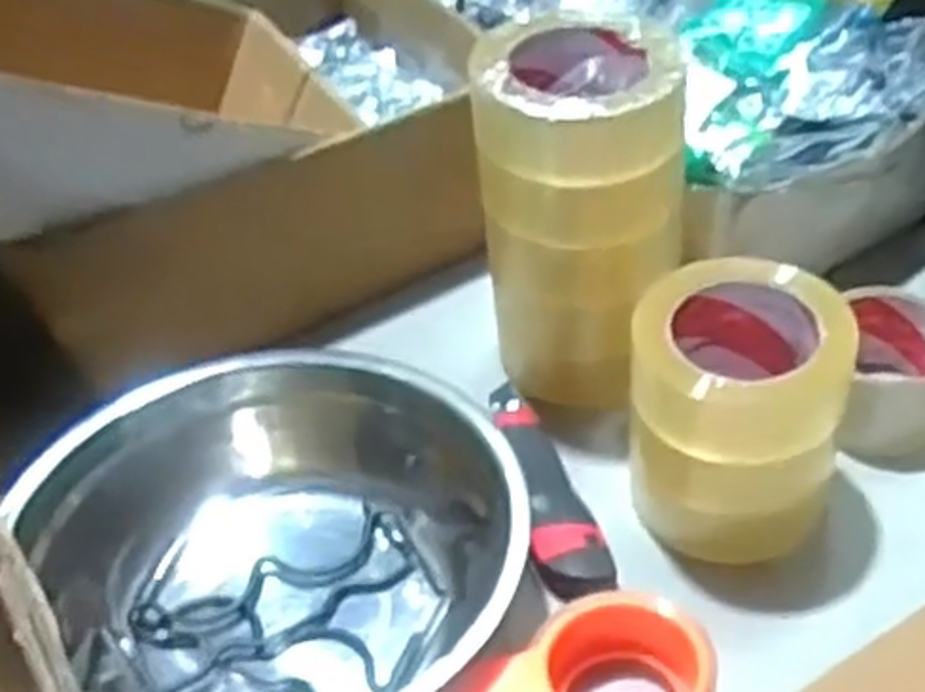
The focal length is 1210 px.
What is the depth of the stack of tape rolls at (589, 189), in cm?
68.2
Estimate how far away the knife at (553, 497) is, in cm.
66.8
